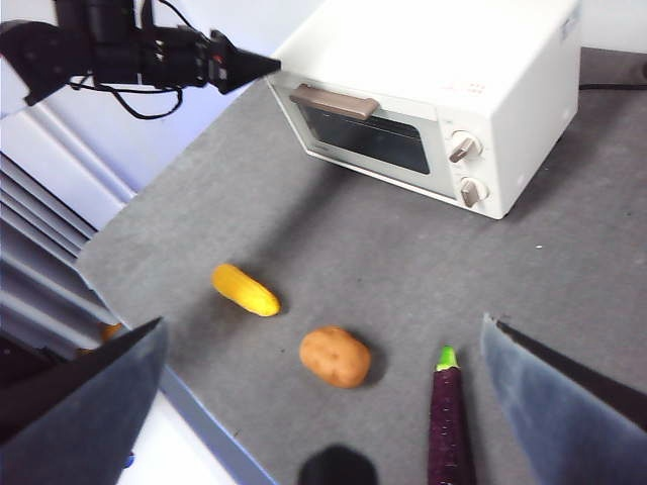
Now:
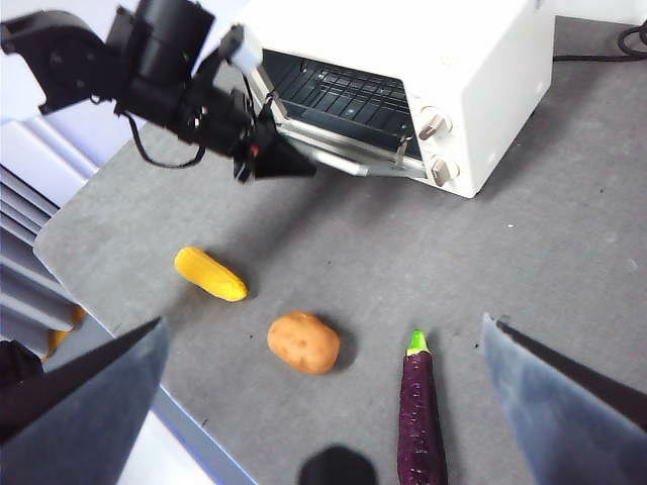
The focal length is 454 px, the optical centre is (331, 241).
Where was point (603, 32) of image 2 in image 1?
[627, 63]
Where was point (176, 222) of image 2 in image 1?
[212, 241]
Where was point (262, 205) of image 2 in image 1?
[294, 225]
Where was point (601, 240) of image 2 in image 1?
[629, 262]
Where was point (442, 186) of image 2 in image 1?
[471, 207]
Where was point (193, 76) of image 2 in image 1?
moved
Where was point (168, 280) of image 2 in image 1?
[204, 295]
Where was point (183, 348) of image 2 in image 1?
[217, 360]
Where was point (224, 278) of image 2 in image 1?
[258, 293]
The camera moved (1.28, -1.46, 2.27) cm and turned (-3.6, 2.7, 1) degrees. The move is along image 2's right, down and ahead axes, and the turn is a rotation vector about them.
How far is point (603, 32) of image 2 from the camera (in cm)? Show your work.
In image 1: (627, 63)
Lens distortion: small
Corrected for the turn = (627, 63) rotated by (3.6, -2.7, -1) degrees = (601, 30)
Parallax in x = 601 − 603 = -2 px, too small to triangulate
Depth ≈ 66.4 cm
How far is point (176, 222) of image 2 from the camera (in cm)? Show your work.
In image 1: (212, 241)
Lens distortion: small
Corrected for the turn = (212, 241) rotated by (3.6, -2.7, -1) degrees = (188, 215)
Parallax in x = 188 − 176 = 12 px
Pixels from centre = 188 − 331 = -143 px
Depth = (focal length × move right − pixels from centre × move ahead) ÷ parallax = (454 × 1.28 − (-143) × 2.27) ÷ 12 = (581.12 − (-324.61)) ÷ 12 = 905.73 ÷ 12 = 75.5 cm
